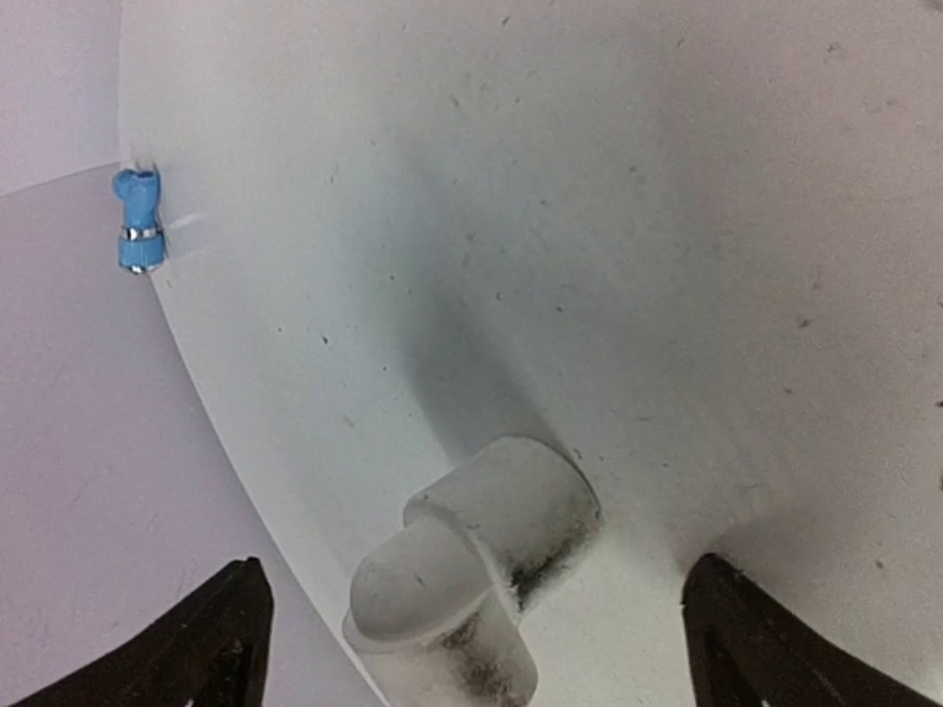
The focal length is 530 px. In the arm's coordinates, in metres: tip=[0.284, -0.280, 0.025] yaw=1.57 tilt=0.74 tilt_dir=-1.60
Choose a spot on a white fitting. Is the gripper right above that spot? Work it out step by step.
White fitting: pixel (502, 508)
Going straight down, the gripper lands at: (487, 592)
Offset right in the image ~ -0.007 m (measured in the arm's xy plane; from this camera angle, the point appears right of the landing spot)
Offset up in the image ~ 0.010 m
Image right, in the arm's axes = (cos(yaw), sin(yaw)) = (cos(1.57), sin(1.57)) = (0.001, 1.000)
Image up, in the arm's axes = (-sin(yaw), cos(yaw)) = (-1.000, 0.001)
Move = offset right * image right + offset up * image up = -0.007 * (0.001, 1.000) + 0.010 * (-1.000, 0.001) = (-0.010, -0.007) m
New position = tip + move = (0.284, -0.280) + (-0.010, -0.007) = (0.274, -0.287) m
Distance to move = sqrt((-0.010)**2 + (-0.007)**2) = 0.012 m
Lined up (within 0.02 m)? 0.012 < 0.02, so yes
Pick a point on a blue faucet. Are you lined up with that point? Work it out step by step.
Blue faucet: pixel (134, 218)
Going straight down, the gripper lands at: (487, 592)
Offset right in the image ~ -0.378 m
Offset up in the image ~ 0.024 m
Image right, in the arm's axes = (cos(yaw), sin(yaw)) = (cos(1.57), sin(1.57)) = (0.001, 1.000)
Image up, in the arm's axes = (-sin(yaw), cos(yaw)) = (-1.000, 0.001)
Move = offset right * image right + offset up * image up = -0.378 * (0.001, 1.000) + 0.024 * (-1.000, 0.001) = (-0.024, -0.378) m
New position = tip + move = (0.284, -0.280) + (-0.024, -0.378) = (0.260, -0.658) m
Distance to move = sqrt((-0.024)**2 + (-0.378)**2) = 0.379 m
Lined up (within 0.02 m)? 0.379 >= 0.02, so no
